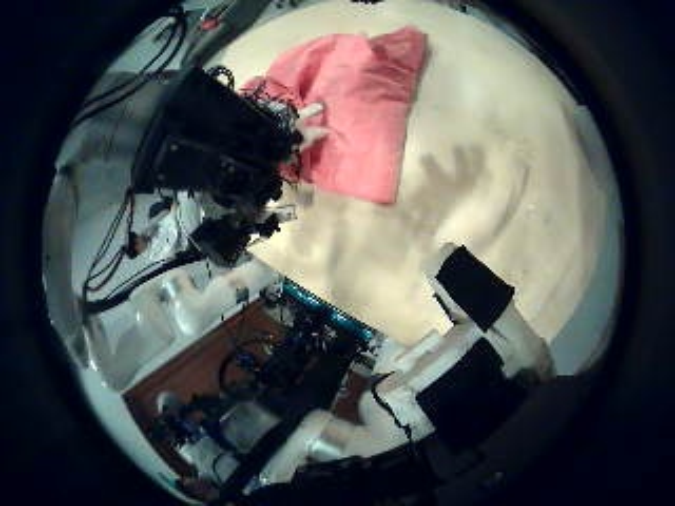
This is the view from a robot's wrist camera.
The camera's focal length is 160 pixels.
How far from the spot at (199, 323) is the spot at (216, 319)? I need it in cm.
Just about 5.0 centimeters.
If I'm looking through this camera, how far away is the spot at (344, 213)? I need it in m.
Depth: 0.272 meters.
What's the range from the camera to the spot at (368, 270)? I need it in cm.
Estimated at 28.8 centimeters.
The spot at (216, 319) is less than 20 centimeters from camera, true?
No.
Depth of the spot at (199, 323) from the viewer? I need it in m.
That's 0.275 meters.
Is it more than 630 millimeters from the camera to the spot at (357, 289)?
No.
